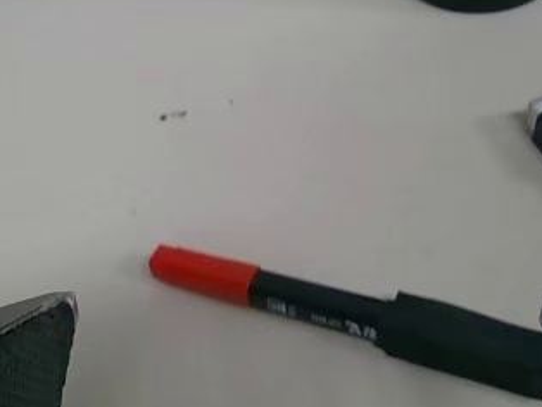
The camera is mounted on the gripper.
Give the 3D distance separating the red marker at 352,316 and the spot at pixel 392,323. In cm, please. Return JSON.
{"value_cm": 1.0}
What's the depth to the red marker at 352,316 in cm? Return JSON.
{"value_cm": 17.2}
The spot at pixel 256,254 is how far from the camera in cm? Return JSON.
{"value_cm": 19.7}
